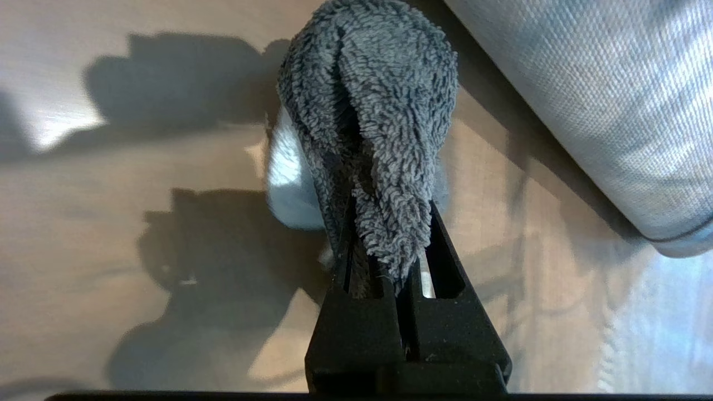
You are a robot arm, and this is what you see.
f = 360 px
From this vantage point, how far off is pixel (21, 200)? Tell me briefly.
Around 5.6 in.

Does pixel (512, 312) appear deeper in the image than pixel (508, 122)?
Yes

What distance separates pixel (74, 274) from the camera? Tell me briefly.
Maybe 6.1 in.

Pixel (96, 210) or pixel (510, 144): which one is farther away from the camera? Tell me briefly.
pixel (510, 144)

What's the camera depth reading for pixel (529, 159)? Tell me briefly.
Close to 11.4 in.

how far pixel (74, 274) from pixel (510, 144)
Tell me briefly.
About 11.1 in.

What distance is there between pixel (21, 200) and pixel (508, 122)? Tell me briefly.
Just about 11.3 in.

